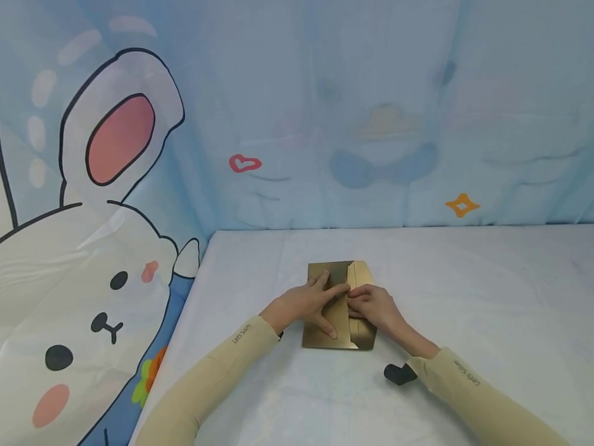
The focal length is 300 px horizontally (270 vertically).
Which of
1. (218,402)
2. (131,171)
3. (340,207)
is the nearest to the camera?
(218,402)

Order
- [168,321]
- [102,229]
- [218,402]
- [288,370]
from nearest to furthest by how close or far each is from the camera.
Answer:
[218,402] < [102,229] < [288,370] < [168,321]

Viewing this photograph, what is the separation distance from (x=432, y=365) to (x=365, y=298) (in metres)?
0.19

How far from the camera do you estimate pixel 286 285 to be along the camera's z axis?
0.71 metres

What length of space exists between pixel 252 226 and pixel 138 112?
44.6 centimetres

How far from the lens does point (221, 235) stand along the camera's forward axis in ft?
2.88

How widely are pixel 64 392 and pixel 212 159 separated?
50.8cm

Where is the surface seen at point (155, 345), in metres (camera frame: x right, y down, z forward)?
(-0.295, 0.283, 0.612)

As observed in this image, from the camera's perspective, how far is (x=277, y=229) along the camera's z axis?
0.85m

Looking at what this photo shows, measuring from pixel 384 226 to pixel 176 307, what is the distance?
22.23 inches

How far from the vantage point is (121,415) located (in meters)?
0.52

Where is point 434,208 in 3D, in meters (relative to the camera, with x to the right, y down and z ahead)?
(0.323, -0.038, 0.743)

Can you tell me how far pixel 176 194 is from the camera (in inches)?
26.99

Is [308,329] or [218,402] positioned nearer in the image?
[218,402]

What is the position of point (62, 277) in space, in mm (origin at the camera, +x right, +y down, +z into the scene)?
(-339, 88, 415)

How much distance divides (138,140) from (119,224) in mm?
170

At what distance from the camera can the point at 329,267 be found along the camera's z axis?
740mm

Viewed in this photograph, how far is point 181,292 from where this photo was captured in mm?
728

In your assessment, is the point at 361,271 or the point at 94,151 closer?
the point at 94,151

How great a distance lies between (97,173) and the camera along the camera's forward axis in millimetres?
477

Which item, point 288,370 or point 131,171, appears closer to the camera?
point 131,171

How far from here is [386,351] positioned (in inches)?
23.38

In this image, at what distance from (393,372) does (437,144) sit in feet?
1.48
